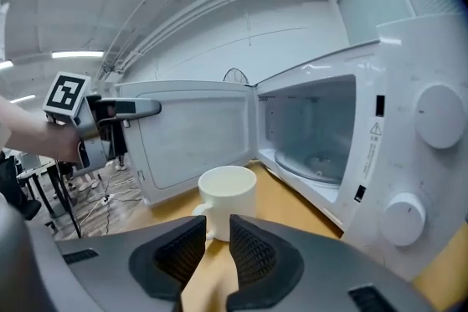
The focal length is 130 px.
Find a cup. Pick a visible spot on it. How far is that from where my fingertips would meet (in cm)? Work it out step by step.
Where the fingertips would meet: at (210, 209), depth ≈ 10.7 cm
Cup: at (227, 192), depth ≈ 14.4 cm
Forward = object depth − fingertip depth = 14.4 − 10.7 = 3.7 cm
Right of the fingertips ≈ 1.7 cm
Down from the fingertips ≈ -0.3 cm
Straight-line distance = √(forward² + right² + down²) = √(3.7² + 1.7² + (-0.3)²) = 4.1 cm
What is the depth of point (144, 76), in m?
3.03
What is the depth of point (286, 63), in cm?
140.8
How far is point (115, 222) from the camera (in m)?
1.02
